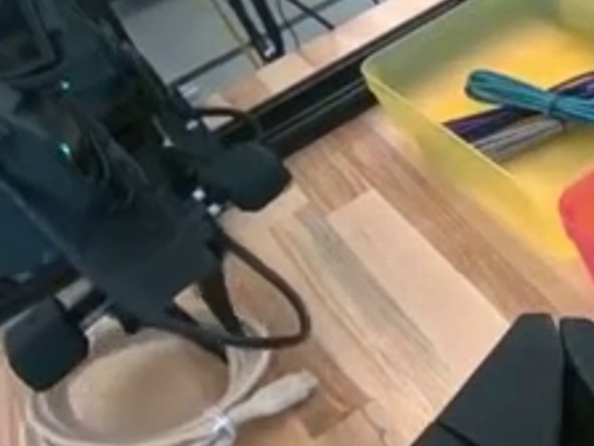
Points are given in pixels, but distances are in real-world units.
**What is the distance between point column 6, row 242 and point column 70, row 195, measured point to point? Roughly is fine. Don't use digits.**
four centimetres

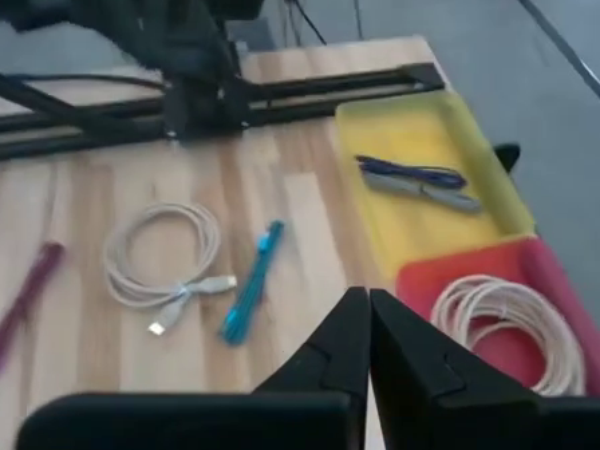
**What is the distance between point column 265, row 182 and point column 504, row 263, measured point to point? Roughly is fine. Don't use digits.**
thirty-three centimetres

